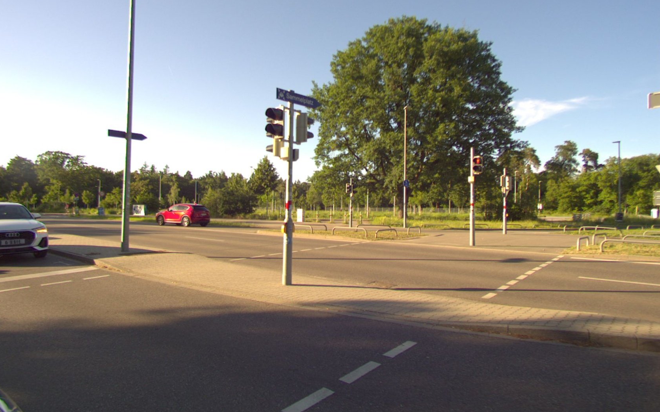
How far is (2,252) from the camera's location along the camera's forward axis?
9.39m

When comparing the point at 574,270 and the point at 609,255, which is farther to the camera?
the point at 609,255

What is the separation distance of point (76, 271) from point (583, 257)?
1265 centimetres

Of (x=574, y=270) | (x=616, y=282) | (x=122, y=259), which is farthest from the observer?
(x=122, y=259)

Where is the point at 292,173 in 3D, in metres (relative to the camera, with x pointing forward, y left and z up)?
(7.13, 0.68, 0.58)

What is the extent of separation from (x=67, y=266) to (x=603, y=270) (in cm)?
1205

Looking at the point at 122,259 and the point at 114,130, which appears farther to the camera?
the point at 114,130

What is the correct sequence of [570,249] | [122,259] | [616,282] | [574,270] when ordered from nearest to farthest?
[616,282]
[574,270]
[122,259]
[570,249]

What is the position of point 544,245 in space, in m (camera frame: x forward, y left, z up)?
(14.57, -7.66, -1.38)

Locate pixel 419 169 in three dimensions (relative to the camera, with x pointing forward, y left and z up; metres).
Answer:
(40.81, -9.07, 3.71)

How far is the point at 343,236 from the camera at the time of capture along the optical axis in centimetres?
1735

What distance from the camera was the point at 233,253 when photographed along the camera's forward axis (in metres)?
12.0

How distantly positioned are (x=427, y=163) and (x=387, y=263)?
28.0 m

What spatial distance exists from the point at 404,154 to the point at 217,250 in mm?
23366

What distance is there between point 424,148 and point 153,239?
87.8 feet

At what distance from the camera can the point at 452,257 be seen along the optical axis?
11.2m

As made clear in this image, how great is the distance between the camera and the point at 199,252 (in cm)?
1230

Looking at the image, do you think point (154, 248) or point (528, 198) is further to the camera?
point (528, 198)

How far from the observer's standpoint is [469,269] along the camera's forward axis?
8.91 meters

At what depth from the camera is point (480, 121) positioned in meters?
39.2

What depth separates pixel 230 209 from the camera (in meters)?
41.3

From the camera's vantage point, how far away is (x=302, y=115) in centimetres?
718

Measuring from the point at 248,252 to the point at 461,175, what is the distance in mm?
32667
